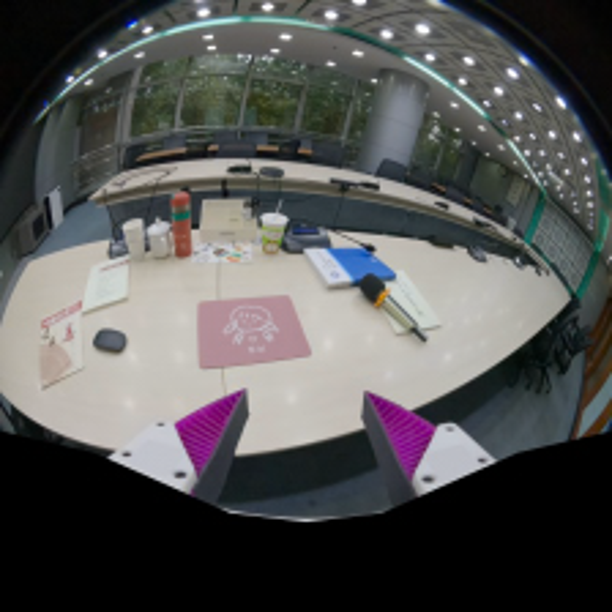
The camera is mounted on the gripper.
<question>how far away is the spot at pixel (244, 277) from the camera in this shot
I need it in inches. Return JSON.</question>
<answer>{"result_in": 28.3}</answer>
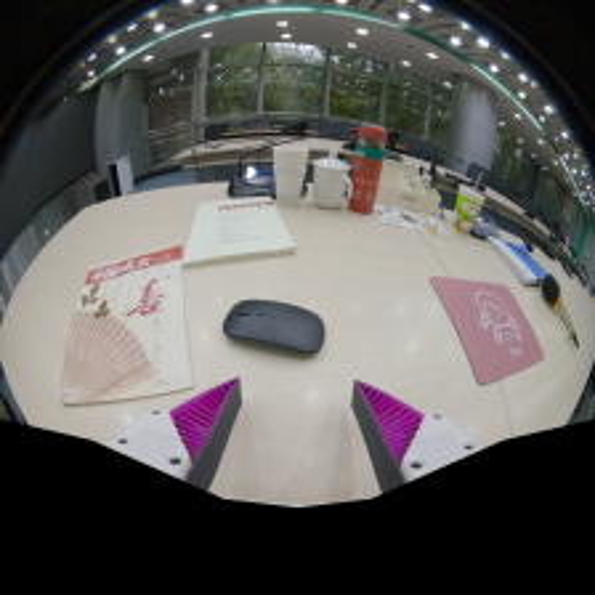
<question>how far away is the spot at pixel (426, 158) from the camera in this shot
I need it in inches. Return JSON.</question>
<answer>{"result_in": 97.1}</answer>
